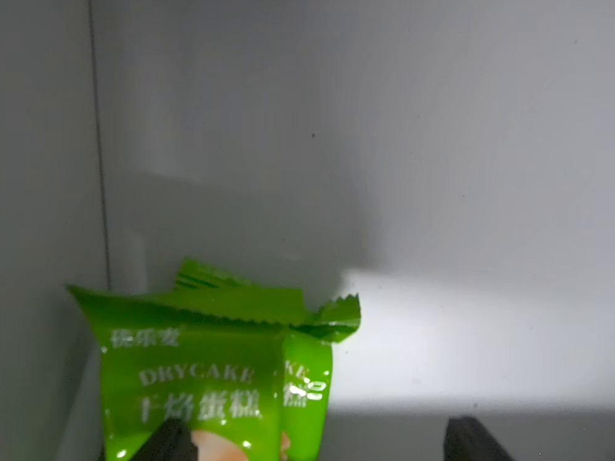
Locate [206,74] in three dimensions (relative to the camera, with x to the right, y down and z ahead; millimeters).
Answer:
(-26, -38, 104)

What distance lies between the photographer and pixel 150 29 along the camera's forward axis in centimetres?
10.0

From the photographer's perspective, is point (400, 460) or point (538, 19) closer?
point (538, 19)

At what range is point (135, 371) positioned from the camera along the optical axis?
89 mm

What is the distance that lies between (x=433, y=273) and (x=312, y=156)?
2.05 inches

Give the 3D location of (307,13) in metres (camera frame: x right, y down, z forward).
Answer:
(0.000, -0.051, 0.102)

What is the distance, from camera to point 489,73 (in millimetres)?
114

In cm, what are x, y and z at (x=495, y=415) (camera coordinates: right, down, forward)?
(6.6, 6.1, 14.9)

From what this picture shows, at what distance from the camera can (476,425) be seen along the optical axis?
0.097m

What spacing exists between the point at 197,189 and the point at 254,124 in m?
0.023

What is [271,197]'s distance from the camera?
0.378ft

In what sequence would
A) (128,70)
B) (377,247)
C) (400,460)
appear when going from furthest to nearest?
(400,460)
(377,247)
(128,70)

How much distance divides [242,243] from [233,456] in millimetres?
51

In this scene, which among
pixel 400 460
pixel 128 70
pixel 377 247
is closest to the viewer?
pixel 128 70

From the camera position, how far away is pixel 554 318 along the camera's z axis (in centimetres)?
13.9

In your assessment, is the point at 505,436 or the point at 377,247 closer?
the point at 377,247

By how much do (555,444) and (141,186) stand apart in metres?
0.167

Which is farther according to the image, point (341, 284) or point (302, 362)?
point (341, 284)

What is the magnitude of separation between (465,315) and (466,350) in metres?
0.012

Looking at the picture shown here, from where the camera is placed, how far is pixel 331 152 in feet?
0.370

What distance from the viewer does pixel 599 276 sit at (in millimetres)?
136

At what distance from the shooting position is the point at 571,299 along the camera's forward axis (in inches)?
5.42

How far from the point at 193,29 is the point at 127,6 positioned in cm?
1.6
